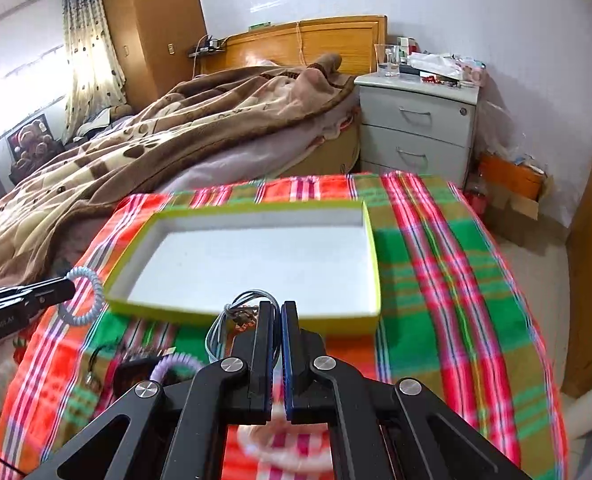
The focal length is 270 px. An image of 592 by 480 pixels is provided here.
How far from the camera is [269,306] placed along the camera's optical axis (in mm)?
114

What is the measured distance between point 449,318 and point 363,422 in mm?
201

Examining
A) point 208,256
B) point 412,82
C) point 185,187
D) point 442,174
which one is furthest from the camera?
point 442,174

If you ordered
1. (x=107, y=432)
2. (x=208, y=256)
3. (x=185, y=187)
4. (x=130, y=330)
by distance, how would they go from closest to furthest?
1. (x=107, y=432)
2. (x=130, y=330)
3. (x=208, y=256)
4. (x=185, y=187)

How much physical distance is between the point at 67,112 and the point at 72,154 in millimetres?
1019

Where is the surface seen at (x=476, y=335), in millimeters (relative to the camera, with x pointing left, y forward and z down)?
(-161, 193, 83)

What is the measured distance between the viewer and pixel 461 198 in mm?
346

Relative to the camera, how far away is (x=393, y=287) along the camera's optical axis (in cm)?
25.0

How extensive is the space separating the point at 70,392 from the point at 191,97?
1331 millimetres

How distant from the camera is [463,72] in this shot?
68.7 cm

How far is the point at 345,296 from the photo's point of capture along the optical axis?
0.802 ft

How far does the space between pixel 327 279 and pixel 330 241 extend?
56mm

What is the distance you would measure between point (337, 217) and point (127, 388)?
0.285m

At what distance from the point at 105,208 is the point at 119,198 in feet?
0.162

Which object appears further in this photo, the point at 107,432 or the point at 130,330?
the point at 130,330

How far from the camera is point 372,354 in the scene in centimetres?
20.2

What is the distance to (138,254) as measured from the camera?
303 mm

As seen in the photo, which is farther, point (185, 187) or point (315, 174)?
point (315, 174)

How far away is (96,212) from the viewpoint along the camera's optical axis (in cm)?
45.6

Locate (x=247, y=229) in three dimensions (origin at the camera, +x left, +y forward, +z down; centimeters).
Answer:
(6.0, 33.5, -1.4)

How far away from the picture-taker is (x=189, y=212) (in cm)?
33.6

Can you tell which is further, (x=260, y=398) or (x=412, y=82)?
(x=412, y=82)

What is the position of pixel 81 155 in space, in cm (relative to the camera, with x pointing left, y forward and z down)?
(99.8, 95.3, -40.7)
